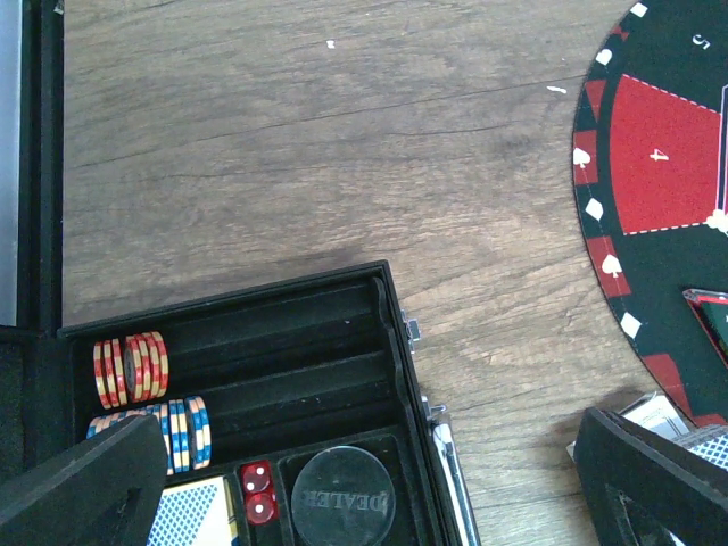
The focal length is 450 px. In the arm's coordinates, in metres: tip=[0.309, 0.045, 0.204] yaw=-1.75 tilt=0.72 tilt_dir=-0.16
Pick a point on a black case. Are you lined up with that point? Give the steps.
Black case: pixel (299, 364)
Going straight down, the gripper lands at: (377, 419)
Error right in the picture ≈ -0.049 m
Error up in the picture ≈ 0.034 m
Picture right, in the arm's axes = (cos(yaw), sin(yaw)) = (cos(-1.75), sin(-1.75)) = (-0.178, -0.984)
Picture up, in the arm's axes = (-sin(yaw), cos(yaw)) = (0.984, -0.178)
Move = error right · picture right + error up · picture up = -0.049 · (-0.178, -0.984) + 0.034 · (0.984, -0.178) = (0.042, 0.042) m
Target = tip + move = (0.309, 0.045) + (0.042, 0.042) = (0.351, 0.087) m
Length of the move = √(0.042² + 0.042²) = 0.059 m
Lined up (within 0.02 m)? 0.059 ≥ 0.02, so no
